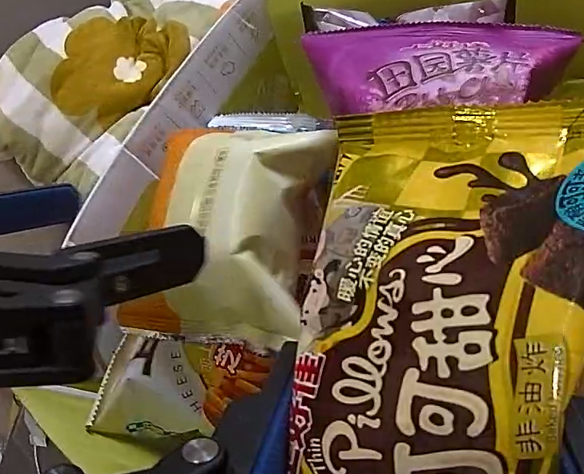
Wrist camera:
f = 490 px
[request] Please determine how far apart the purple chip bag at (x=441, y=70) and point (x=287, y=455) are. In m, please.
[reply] 0.157 m
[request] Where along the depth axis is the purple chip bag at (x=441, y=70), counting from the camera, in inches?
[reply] 7.2 in
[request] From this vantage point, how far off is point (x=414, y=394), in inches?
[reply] 3.2 in
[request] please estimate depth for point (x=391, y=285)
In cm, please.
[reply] 9.3 cm
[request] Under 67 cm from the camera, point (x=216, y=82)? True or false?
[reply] true
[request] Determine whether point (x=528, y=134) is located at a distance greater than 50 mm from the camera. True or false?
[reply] true
